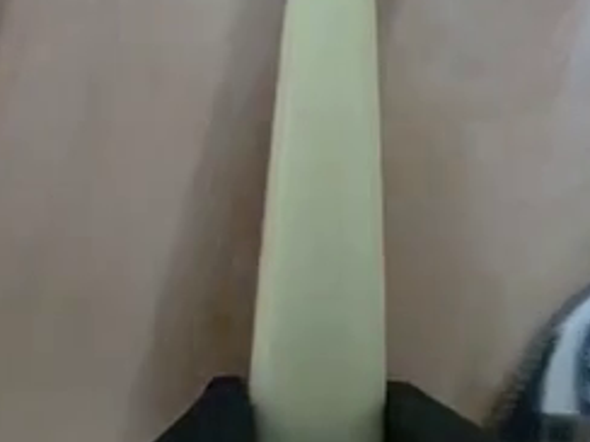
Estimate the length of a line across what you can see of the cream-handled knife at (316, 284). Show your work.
True span ≈ 1.6 cm
Endpoints: (257, 281), (382, 288)
Span in the image = sqrt((382 - 257)^2 + (288 - 281)^2) = 125 px
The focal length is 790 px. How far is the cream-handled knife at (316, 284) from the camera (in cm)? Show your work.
Distance = focal length * true span / span in the image = 790 * 1.6 / 125 = 10.1 cm
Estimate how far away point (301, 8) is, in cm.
10.0
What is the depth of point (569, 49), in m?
0.10
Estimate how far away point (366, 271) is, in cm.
9.8
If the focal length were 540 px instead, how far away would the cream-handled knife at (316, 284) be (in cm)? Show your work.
Distance = focal length * true span / span in the image = 540 * 1.6 / 125 = 6.9 cm
